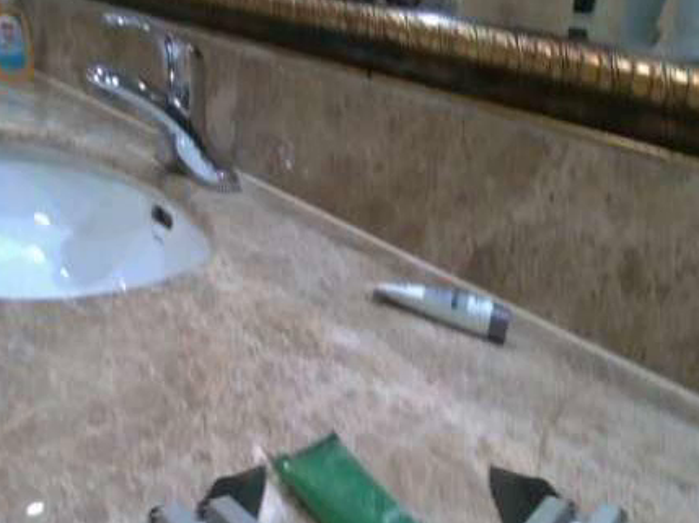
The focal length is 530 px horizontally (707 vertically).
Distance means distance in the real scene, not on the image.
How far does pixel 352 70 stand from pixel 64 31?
2.209 feet

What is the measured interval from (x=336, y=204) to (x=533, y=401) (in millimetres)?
320

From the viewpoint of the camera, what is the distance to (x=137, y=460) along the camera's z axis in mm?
239

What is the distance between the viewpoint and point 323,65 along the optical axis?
1.995ft

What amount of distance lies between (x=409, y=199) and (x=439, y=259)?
5.7 cm

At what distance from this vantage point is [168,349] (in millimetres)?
323

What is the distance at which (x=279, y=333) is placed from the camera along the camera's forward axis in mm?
365

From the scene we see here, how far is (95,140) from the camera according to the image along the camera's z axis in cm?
72.7

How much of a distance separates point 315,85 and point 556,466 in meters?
0.432

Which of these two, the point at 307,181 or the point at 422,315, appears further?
the point at 307,181

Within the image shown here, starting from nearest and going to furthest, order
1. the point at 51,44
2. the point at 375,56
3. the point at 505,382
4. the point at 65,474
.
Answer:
the point at 65,474 < the point at 505,382 < the point at 375,56 < the point at 51,44

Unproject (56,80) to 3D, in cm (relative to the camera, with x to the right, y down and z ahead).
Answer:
(-55.1, -25.3, 101.3)

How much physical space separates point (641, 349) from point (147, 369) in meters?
0.376

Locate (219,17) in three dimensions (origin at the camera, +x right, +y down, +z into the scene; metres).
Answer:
(-0.170, -0.238, 0.709)

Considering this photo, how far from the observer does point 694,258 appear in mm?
401

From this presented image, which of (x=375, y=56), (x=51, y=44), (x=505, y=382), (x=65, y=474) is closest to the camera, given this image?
(x=65, y=474)

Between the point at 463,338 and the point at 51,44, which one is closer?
the point at 463,338

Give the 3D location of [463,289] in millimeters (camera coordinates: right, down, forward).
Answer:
(111, 21, 515)

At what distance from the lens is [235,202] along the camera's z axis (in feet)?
1.991

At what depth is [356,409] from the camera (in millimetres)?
304

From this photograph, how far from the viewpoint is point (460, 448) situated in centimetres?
29.0

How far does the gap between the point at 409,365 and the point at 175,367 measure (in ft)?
0.501

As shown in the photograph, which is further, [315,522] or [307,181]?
[307,181]
